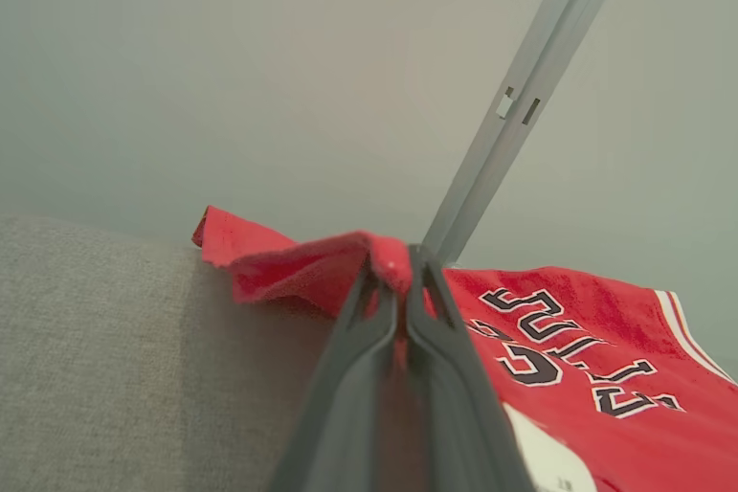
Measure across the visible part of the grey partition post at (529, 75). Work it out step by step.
Actual size ≈ 6.0 cm
Edges: (511, 65), (553, 88)
Apparent size = √((553 − 511)² + (88 − 65)²) = 48 px
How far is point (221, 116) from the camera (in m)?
0.533
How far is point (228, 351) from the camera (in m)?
0.197
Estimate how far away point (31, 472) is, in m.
0.131
